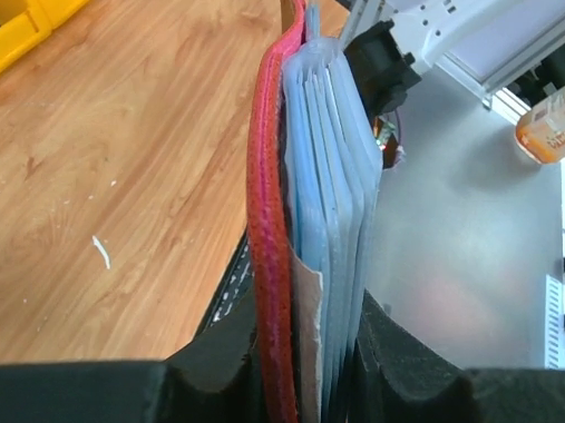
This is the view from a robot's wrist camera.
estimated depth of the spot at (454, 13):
49.6 centimeters
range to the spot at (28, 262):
42.0 centimeters
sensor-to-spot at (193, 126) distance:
54.9 centimeters
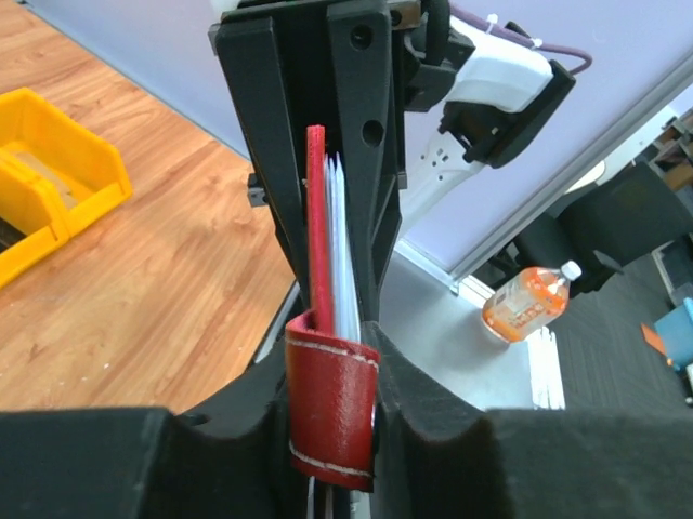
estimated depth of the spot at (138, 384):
51.5 centimeters
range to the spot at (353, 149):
17.0 centimeters
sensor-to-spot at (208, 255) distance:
68.5 centimeters
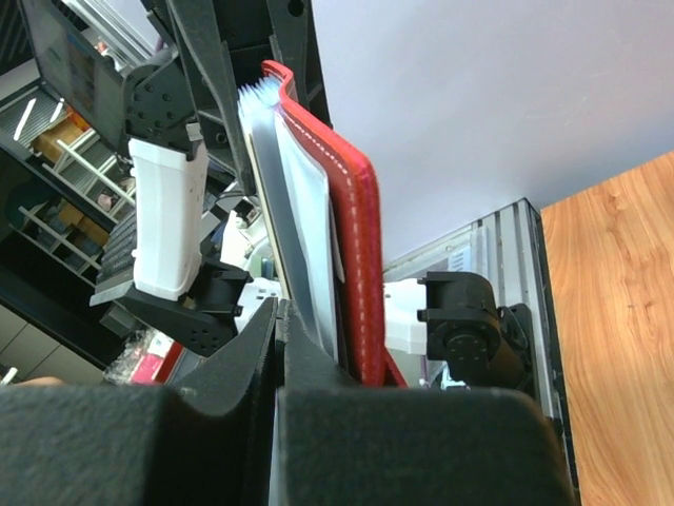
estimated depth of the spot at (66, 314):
374.9 centimeters
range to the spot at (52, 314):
361.7 centimeters
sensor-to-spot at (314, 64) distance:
21.9 centimeters
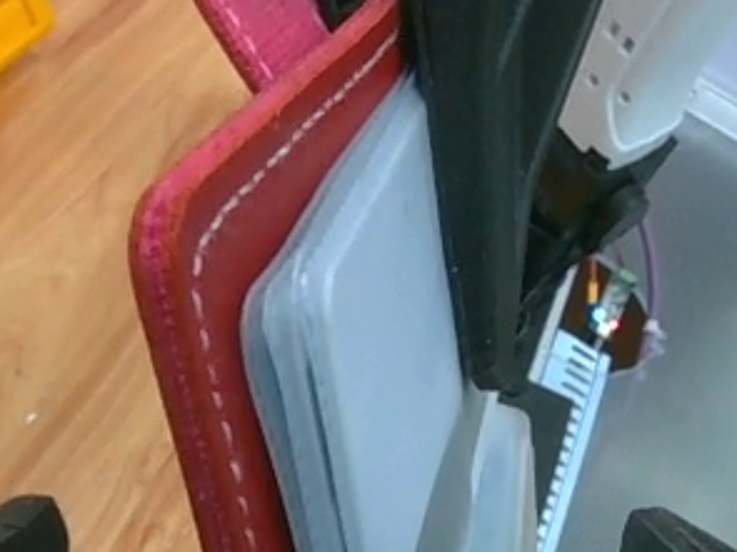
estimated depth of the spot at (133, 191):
62.8 centimeters
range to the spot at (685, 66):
52.2 centimeters
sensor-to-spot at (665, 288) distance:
74.6 centimeters
